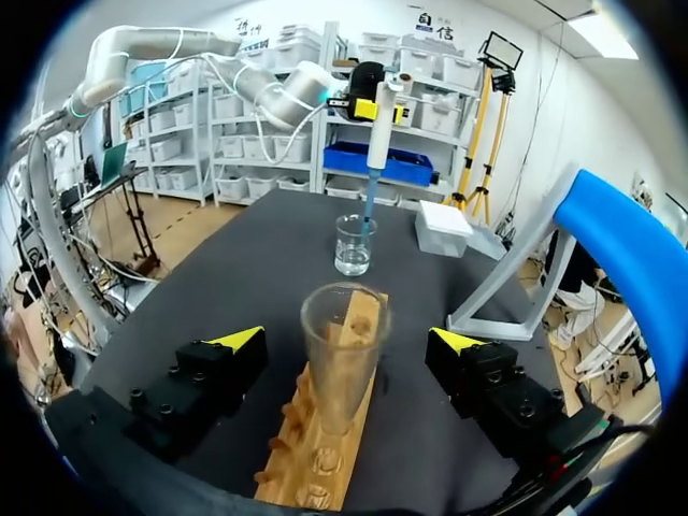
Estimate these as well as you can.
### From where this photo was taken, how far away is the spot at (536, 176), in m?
1.730 m

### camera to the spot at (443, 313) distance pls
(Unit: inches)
12.5 in

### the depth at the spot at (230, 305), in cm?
29.0 cm

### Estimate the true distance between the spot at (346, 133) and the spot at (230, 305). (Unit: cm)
216.6 cm

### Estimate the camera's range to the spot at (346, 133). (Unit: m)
2.054 m

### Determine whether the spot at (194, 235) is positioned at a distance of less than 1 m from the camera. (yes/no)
No

